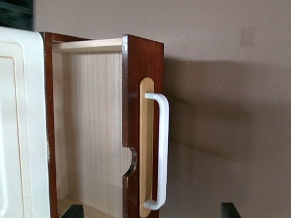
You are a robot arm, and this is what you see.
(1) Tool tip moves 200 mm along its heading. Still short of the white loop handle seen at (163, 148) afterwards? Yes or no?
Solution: No
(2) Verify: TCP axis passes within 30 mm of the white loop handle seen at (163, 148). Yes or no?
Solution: Yes
